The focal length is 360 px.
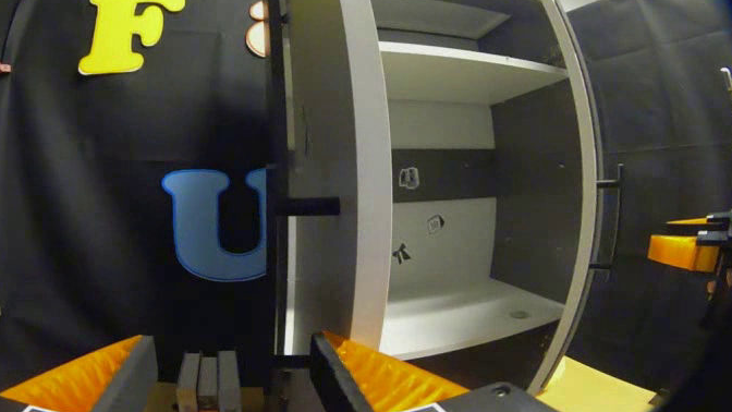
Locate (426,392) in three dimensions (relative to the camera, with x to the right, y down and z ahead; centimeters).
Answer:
(2.7, 7.0, 10.2)

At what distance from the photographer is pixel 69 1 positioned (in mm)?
490

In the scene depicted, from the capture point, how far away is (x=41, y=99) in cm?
49.4

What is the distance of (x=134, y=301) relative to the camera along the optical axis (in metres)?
0.707

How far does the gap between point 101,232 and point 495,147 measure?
3.136ft

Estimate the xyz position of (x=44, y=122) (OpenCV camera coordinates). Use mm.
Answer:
(-699, -207, 506)

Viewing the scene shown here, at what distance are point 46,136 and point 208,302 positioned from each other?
24.64 inches

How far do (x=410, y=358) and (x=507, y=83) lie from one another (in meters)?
0.533

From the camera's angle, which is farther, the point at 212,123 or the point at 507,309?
the point at 212,123

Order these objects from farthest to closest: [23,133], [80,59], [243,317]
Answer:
1. [243,317]
2. [80,59]
3. [23,133]

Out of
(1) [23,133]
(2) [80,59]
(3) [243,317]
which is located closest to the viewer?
(1) [23,133]

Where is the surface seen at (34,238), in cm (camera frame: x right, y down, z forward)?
(-74.2, 11.3, 53.0)

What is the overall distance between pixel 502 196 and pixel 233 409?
2.388ft

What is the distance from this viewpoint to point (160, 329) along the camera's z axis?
75.2 cm

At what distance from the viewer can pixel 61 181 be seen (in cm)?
55.6

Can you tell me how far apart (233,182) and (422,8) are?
2.019ft

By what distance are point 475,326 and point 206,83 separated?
2.710ft

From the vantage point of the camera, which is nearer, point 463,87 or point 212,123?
point 463,87

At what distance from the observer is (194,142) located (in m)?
0.735

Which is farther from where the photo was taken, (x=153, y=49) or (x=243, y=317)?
(x=243, y=317)

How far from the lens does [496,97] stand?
0.693 metres

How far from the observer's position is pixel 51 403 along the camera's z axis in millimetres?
57

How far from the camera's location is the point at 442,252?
772mm
